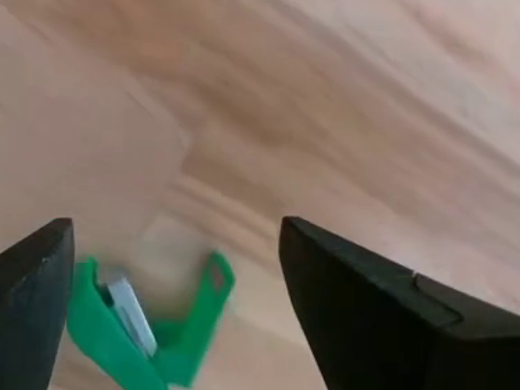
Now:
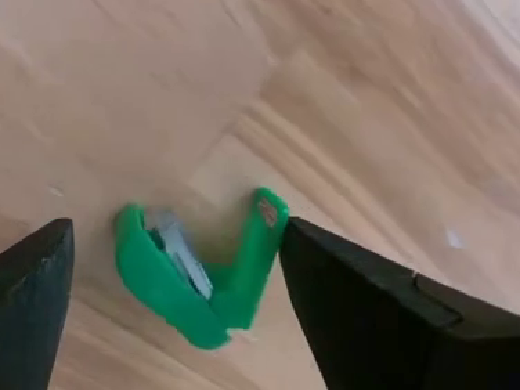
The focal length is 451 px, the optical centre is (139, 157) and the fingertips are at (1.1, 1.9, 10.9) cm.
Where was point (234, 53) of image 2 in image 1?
[148, 137]
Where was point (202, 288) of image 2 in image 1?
[147, 344]
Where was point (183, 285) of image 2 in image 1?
[128, 341]
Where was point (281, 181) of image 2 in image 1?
[219, 246]
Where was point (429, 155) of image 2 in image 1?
[360, 199]
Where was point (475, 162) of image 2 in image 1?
[408, 199]
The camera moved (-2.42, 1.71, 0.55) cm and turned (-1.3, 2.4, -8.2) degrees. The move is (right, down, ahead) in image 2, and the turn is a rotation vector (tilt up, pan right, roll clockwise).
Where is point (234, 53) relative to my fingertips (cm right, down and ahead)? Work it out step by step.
Match in image 1: (148, 137)
Lens distortion: small
Without the rotation = (148, 137) rotated by (1.3, -2.4, 8.2) degrees = (133, 127)
Disparity in x = 133 − 234 = -101 px
Pixels from centre = 133 − 139 = -6 px
Depth = (focal length × move right − pixels from centre × move ahead) / disparity = (451 × (-2.42) − (-6) × 0.55) / (-101) = (-1091.42 − (-3.3)) / (-101) = -1088.12 / (-101) = 10.8 cm
Right of the camera = (x − centre x) × depth / focal length = (234 − 139) × 10.8 / 451 = 2.3 cm
Down from the camera = (y − centre y) × depth / focal length = (53 − 157) × 10.8 / 451 = -2.5 cm
From the fingertips = (right, down, depth) − fingertips = (2.3, -2.5, 10.8) − (1.1, 1.9, 10.9) = (1.2, -4.4, -0.1) cm
Between the fingers? no
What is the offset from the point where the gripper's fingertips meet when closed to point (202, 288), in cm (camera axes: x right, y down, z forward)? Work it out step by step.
Match in image 1: (147, 344)
Lens distortion: small
Without the rotation = (147, 344) rotated by (1.3, -2.4, 8.2) degrees = (102, 330)
Disparity in x = 102 − 202 = -100 px
Pixels from centre = 102 − 139 = -37 px
Depth = (focal length × move right − pixels from centre × move ahead) / disparity = (451 × (-2.42) − (-37) × 0.55) / (-100) = (-1091.42 − (-20.35)) / (-100) = -1071.07 / (-100) = 10.7 cm
Right of the camera = (x − centre x) × depth / focal length = (202 − 139) × 10.7 / 451 = 1.5 cm
Down from the camera = (y − centre y) × depth / focal length = (288 − 157) × 10.7 / 451 = 3.1 cm
From the fingertips = (right, down, depth) − fingertips = (1.5, 3.1, 10.7) − (1.1, 1.9, 10.9) = (0.4, 1.2, -0.2) cm
Between the fingers? maybe
